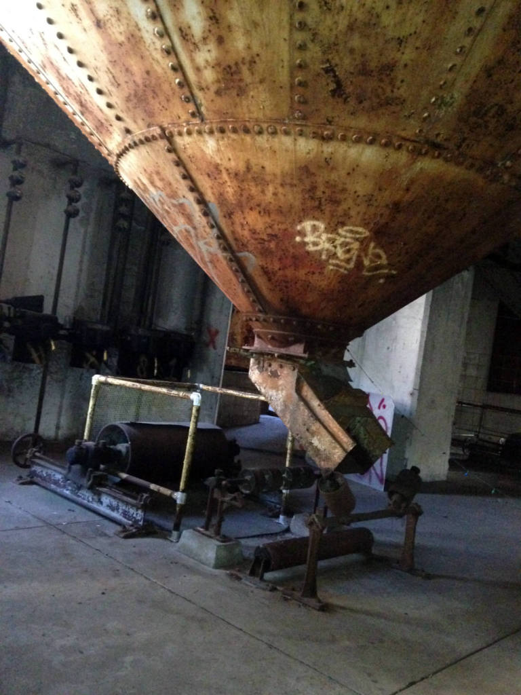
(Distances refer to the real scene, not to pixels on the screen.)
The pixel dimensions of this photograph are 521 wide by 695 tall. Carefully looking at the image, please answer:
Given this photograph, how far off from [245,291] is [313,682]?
6.84 ft

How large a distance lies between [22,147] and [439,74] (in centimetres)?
699

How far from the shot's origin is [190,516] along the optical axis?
5.67m

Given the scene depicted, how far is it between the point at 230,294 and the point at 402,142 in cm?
141

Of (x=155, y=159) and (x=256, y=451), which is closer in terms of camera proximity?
(x=155, y=159)

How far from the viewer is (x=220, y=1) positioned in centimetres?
220

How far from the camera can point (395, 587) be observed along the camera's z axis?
4484 mm

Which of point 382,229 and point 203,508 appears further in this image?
point 203,508

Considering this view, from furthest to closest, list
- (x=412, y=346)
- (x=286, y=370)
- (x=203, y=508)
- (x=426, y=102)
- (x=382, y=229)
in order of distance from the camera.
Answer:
(x=412, y=346) → (x=203, y=508) → (x=286, y=370) → (x=382, y=229) → (x=426, y=102)

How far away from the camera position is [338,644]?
3346mm

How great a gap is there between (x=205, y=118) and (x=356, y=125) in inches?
27.3

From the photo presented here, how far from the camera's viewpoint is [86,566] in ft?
13.2

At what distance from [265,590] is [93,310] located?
5.86m

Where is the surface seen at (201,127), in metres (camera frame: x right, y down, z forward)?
(-0.28, -1.02, 2.62)

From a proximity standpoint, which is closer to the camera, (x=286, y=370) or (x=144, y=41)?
(x=144, y=41)

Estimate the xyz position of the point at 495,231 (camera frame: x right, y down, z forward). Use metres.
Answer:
(1.29, -0.64, 3.11)

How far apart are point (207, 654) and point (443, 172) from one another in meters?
2.72

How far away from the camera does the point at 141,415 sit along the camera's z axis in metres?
6.66

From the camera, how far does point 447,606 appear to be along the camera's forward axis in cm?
421

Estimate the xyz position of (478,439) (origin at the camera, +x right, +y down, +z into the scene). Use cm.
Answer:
(510, 215, 1320)

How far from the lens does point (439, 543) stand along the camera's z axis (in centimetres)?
593

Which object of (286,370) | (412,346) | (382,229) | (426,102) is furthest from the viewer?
(412,346)

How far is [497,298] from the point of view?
1508 centimetres
